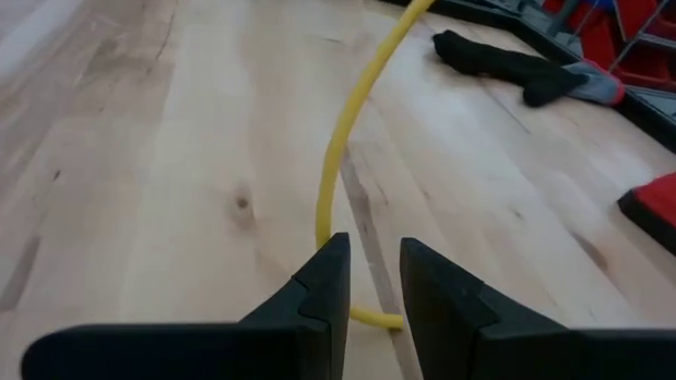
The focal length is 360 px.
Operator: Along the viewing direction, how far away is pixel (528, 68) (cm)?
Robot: Approx. 37.1 centimetres.
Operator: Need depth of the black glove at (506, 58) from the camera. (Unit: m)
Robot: Approx. 0.374 metres.
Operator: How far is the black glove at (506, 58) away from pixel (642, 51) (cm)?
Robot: Approx. 287.8 centimetres.
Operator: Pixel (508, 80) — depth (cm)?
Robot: Approx. 36.4 centimetres.
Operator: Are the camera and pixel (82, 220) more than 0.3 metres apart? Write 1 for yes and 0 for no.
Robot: 0
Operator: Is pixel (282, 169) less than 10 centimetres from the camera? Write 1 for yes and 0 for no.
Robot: 0
